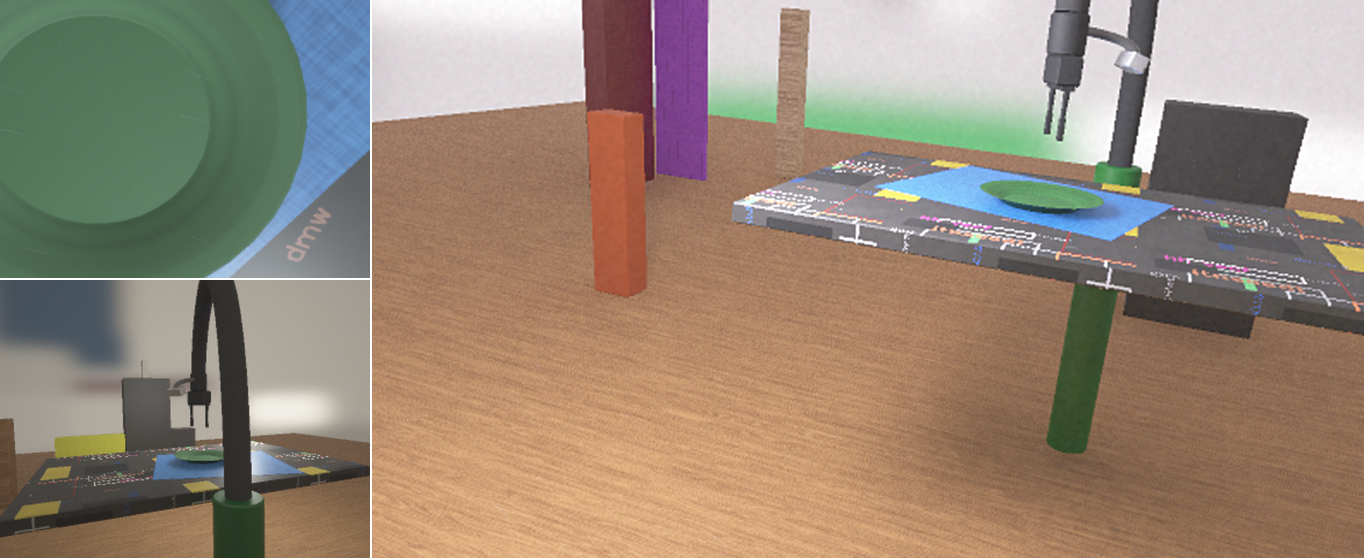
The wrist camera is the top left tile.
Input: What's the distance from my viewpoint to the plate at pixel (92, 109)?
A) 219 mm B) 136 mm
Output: A
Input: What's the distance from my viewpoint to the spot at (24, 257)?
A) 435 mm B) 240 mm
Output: B
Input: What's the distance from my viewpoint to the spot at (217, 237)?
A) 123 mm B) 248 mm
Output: B
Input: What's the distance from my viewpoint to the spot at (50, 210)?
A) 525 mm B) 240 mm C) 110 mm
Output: B
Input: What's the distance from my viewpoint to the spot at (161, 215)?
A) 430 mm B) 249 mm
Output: B
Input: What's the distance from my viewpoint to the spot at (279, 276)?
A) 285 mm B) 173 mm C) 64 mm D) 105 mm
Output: A
